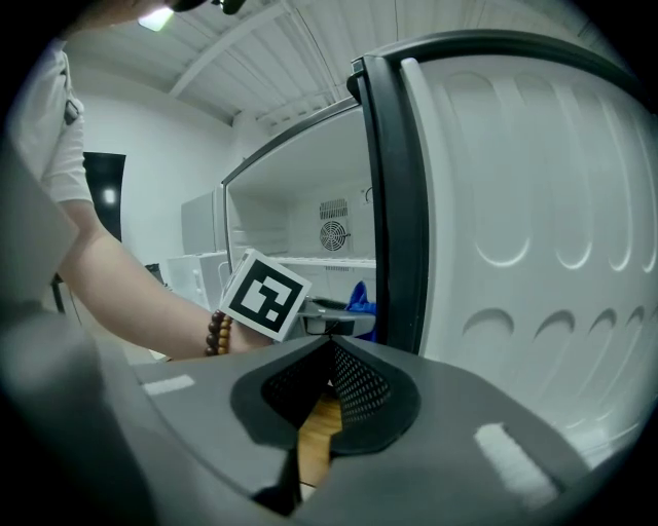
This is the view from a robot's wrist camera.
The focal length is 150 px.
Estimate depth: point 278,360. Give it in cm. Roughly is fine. 7 cm.
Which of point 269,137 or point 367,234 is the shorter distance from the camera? Point 367,234.
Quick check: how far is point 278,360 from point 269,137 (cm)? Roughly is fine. 288 cm.
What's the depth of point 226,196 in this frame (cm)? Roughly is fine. 34 cm.
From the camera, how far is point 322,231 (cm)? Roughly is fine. 44 cm.
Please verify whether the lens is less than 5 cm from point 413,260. No.
